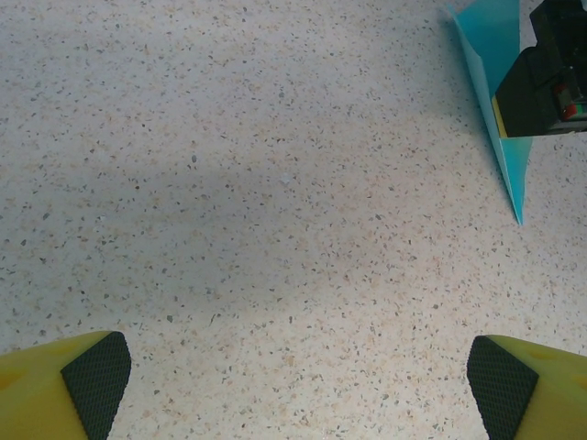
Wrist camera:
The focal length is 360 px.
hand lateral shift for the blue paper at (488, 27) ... right by 16 centimeters
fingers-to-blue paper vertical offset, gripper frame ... up by 8 centimeters
